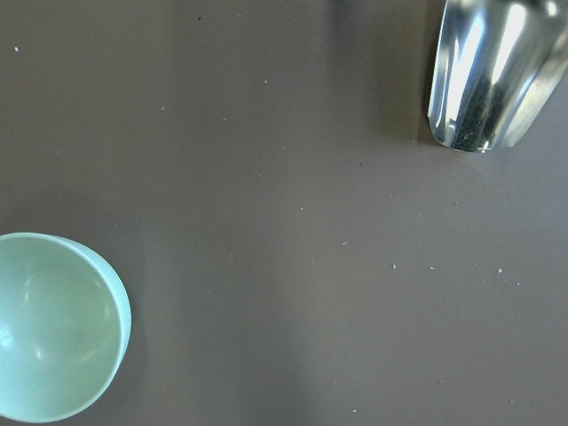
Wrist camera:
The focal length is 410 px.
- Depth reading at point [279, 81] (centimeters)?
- 32 centimetres.
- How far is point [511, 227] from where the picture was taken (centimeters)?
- 31 centimetres.
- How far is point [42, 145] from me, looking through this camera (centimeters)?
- 33 centimetres.
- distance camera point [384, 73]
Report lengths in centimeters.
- 31 centimetres.
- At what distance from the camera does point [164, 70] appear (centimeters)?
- 32 centimetres.
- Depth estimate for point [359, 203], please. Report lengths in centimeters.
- 32 centimetres.
